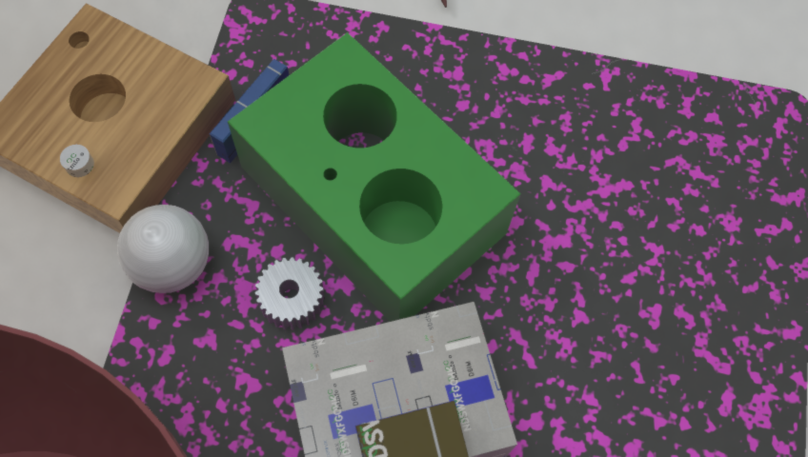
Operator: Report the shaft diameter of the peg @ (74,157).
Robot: 14 mm
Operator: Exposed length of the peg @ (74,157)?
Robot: 8 mm
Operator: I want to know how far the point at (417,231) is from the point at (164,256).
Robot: 124 mm
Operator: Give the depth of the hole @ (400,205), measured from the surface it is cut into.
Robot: 37 mm
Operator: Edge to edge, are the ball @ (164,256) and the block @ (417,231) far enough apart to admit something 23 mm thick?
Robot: yes
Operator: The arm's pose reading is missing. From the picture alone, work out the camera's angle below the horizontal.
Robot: 67 degrees
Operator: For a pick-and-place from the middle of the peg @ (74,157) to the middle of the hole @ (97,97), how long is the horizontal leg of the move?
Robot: 39 mm
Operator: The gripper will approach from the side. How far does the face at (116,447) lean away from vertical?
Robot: 23 degrees
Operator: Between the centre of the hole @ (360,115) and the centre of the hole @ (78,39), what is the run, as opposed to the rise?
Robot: 161 mm
